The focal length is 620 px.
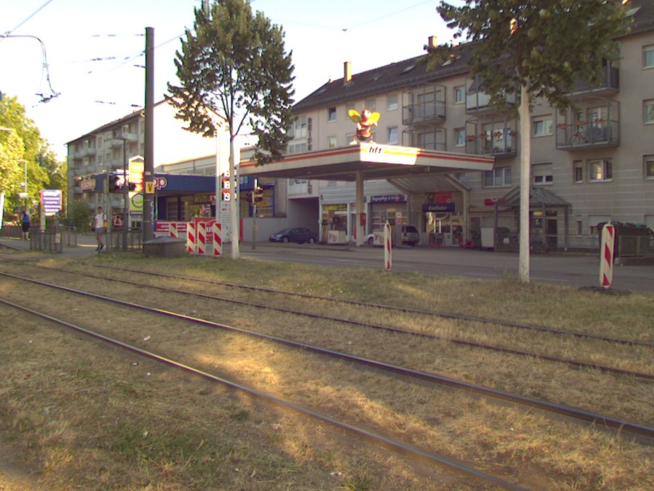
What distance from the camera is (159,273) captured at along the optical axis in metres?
16.9

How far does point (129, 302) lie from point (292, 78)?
30.9ft

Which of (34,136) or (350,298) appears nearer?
(350,298)

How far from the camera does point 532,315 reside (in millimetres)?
8901

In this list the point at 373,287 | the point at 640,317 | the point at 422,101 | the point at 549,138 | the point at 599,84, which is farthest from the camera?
the point at 422,101

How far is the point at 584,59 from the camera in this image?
1017cm

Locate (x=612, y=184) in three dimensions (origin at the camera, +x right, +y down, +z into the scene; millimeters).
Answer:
(16052, -3342, 34751)

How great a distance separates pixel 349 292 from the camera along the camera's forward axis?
39.6ft

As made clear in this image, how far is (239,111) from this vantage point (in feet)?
57.1

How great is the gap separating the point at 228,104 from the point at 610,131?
2448 centimetres

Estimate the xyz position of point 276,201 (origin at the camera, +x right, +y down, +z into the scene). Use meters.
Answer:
(-4.82, -4.14, 58.56)

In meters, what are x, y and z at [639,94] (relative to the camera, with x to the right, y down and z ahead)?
(17.01, -7.98, 33.34)

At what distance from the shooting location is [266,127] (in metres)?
18.1

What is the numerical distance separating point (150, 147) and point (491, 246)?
5321 centimetres

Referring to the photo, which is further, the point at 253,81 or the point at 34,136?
the point at 34,136

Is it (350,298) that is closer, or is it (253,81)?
(350,298)

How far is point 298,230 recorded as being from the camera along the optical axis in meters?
52.6

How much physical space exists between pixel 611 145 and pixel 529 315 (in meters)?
29.4

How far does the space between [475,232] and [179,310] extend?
104 feet

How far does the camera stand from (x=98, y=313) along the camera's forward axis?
9647mm

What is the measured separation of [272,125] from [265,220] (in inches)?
1577

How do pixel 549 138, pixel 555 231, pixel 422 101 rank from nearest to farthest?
pixel 549 138
pixel 555 231
pixel 422 101

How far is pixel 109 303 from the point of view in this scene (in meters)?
10.7
